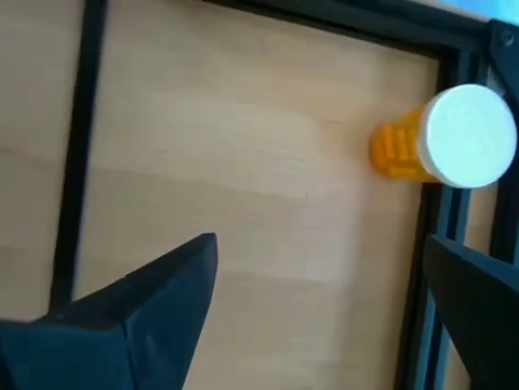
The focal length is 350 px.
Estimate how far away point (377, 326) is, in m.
0.212
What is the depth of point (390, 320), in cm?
21.4
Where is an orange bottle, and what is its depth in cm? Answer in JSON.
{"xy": [451, 138], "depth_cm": 14.8}
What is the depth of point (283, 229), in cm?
20.0
